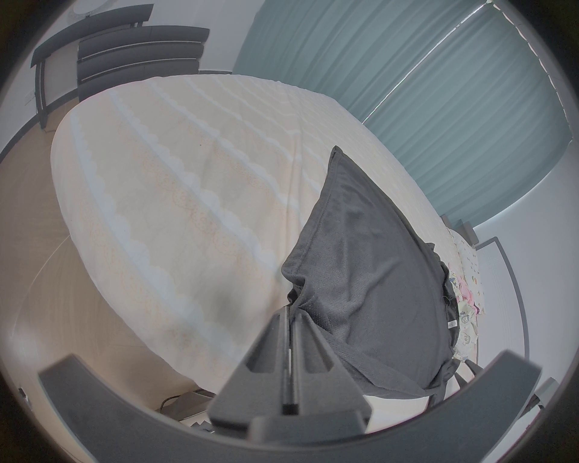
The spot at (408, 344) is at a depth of 167 mm.
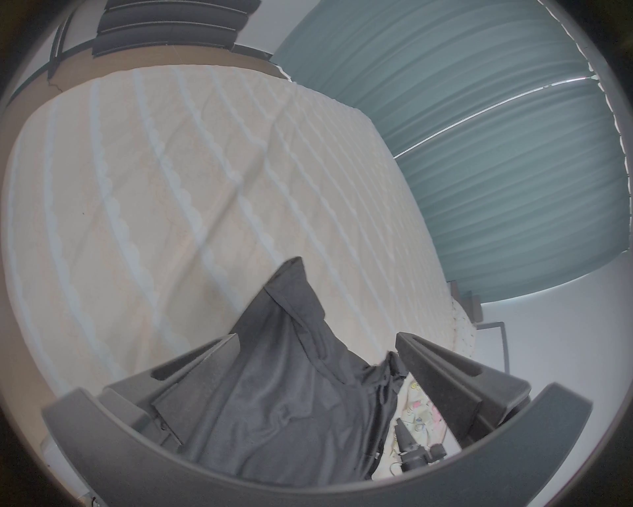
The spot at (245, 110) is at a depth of 246 mm.
